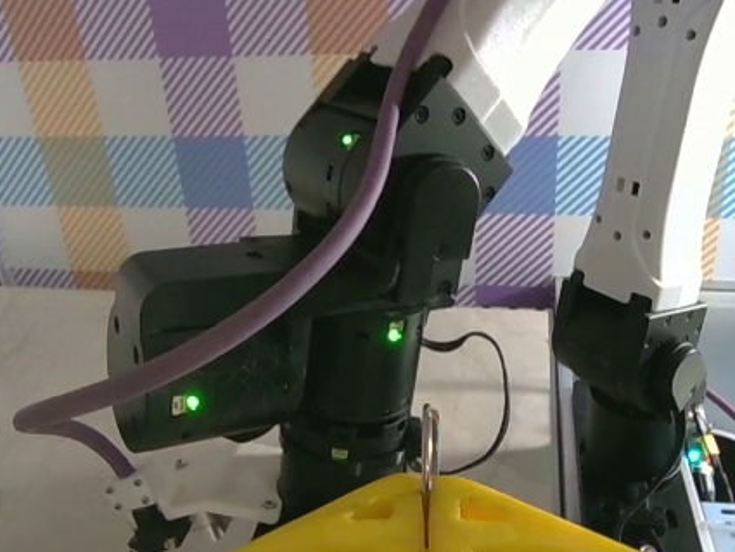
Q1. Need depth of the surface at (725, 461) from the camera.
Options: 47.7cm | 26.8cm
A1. 47.7cm

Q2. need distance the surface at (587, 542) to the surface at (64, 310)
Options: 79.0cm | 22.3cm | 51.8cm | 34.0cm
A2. 79.0cm

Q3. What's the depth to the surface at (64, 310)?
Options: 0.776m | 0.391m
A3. 0.776m

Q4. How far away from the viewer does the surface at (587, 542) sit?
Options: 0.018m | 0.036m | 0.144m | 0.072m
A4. 0.072m

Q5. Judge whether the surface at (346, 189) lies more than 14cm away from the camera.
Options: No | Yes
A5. Yes

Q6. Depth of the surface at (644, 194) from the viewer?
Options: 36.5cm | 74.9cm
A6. 36.5cm

